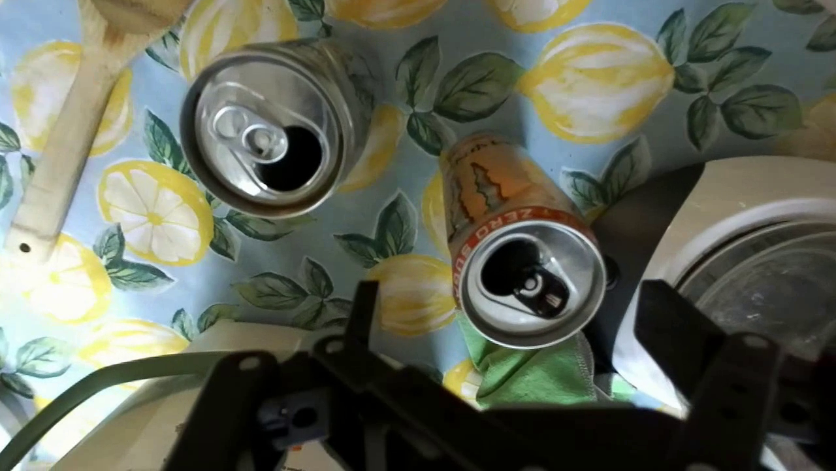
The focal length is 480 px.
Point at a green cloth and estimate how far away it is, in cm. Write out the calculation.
Pixel: (535, 375)
Edges: (472, 361), (592, 357)
Size in the image = sqrt((592 - 472)^2 + (361 - 357)^2) = 120 px
Real size ≈ 8.9 cm
Distance from the camera = focal length * real size / size in the image = 480 * 8.9 / 120 = 35.6 cm
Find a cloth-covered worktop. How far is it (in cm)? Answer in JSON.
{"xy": [294, 251], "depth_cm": 33.6}
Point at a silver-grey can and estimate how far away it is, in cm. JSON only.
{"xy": [268, 131], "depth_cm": 15.2}
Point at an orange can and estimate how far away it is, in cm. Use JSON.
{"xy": [516, 229], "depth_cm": 16.9}
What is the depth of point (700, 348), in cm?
12.6
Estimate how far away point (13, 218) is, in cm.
32.8
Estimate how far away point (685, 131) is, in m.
0.303
